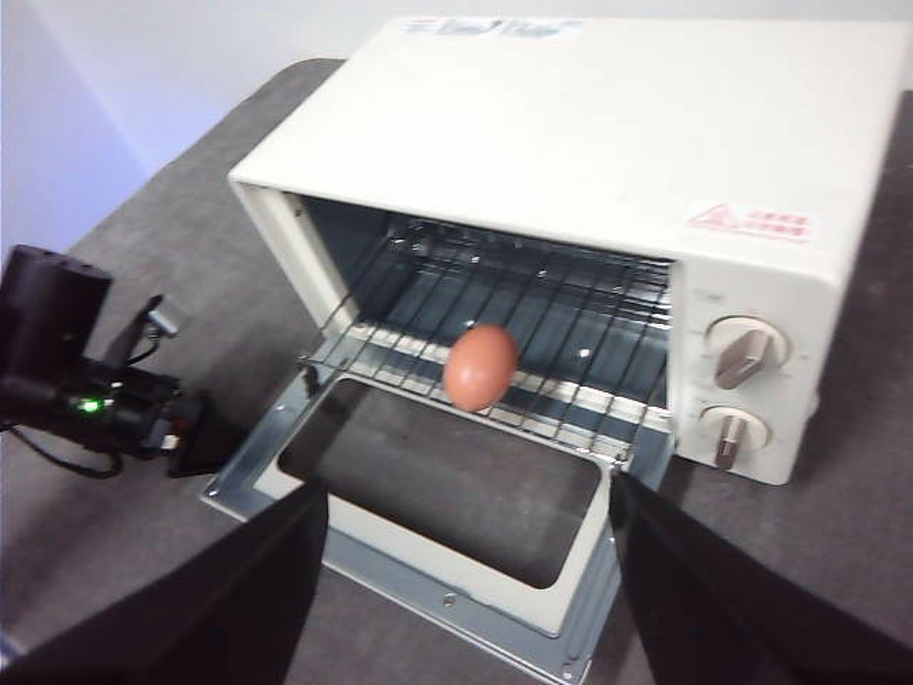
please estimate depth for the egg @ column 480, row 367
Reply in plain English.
Judging by eye, the egg @ column 480, row 367 is 16.1 in from the camera.

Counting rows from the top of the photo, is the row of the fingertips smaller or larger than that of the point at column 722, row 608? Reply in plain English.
The row number is smaller for the fingertips.

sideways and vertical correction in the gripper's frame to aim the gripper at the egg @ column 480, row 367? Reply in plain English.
Aligning the claw with the egg @ column 480, row 367 in the tool frame takes 0.3 in to the right and 3.6 in down.

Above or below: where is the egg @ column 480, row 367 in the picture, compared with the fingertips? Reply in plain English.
In the picture, the egg @ column 480, row 367 is above the fingertips.

